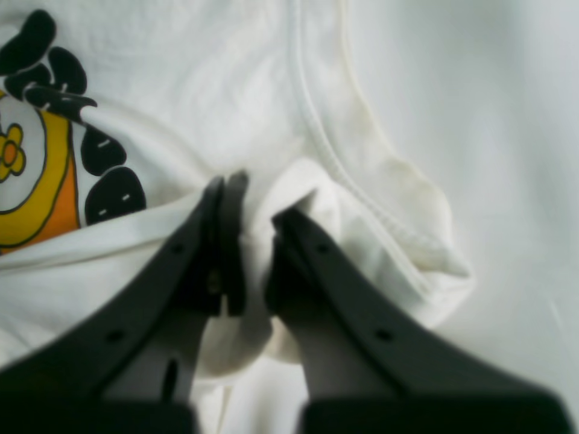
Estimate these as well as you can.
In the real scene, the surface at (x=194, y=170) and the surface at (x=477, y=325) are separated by 0.160m, point to point.
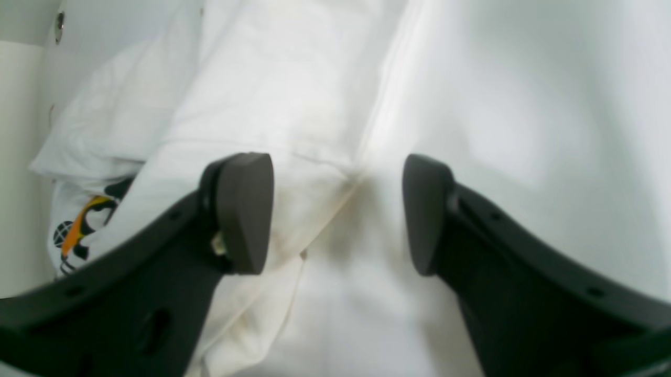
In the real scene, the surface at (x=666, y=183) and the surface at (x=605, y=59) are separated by 0.044m, point to point.
